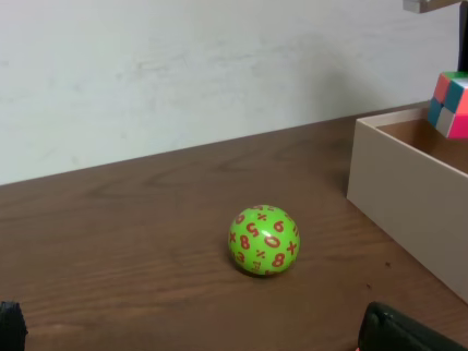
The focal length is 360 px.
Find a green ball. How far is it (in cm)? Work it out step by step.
Pixel: (264, 233)
Edges: (228, 239), (299, 239)
Size in the image = 299 − 228 = 71 px
Actual size ≈ 6.3 cm
Depth = focal length × actual size / size in the image = 360 × 6.3 / 71 = 31.9 cm
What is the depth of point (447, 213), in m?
0.288
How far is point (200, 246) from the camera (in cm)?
39.3
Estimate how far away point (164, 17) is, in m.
0.519
